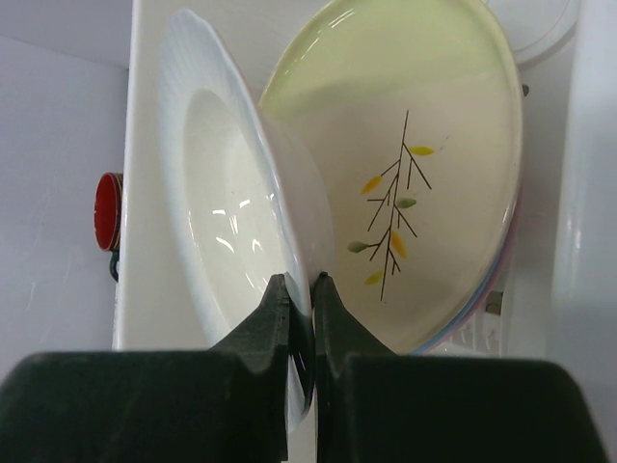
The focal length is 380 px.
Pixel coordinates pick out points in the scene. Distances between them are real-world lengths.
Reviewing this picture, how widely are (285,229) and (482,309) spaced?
161 millimetres

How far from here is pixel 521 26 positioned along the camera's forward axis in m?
0.212

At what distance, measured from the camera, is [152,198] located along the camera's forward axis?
269 mm

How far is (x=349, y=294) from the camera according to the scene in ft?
0.665

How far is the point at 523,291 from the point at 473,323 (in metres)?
0.035

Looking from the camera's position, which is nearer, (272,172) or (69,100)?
(272,172)

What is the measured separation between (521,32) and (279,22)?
17.9 centimetres

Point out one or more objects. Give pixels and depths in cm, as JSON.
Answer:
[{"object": "leaf sprig", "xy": [406, 204], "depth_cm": 17.9}]

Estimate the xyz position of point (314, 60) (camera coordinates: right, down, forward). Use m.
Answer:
(0.004, -0.108, 0.232)

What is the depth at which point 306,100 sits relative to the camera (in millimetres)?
239

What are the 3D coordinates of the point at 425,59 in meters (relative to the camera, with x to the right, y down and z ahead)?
(0.053, -0.081, 0.172)

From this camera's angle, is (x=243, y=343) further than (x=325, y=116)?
No

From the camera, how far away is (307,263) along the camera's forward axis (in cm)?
12.7

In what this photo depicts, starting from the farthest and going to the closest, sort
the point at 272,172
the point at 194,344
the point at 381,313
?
the point at 194,344 → the point at 381,313 → the point at 272,172

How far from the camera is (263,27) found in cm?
30.0

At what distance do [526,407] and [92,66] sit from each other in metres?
0.919

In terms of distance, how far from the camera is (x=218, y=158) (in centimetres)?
21.3

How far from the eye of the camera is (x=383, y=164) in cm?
19.2
